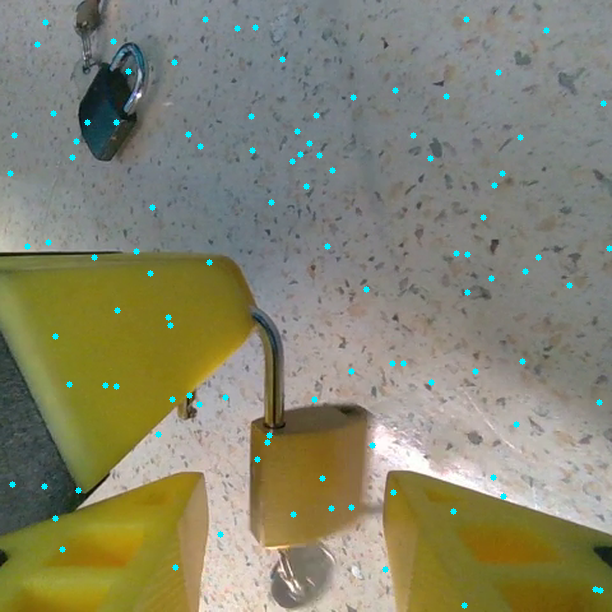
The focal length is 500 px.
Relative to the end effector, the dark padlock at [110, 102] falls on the left.
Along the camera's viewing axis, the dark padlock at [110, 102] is 21.3 cm out.
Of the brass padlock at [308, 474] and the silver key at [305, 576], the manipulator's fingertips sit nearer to the brass padlock.
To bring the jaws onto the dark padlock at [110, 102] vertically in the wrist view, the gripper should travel 5.8 cm up.
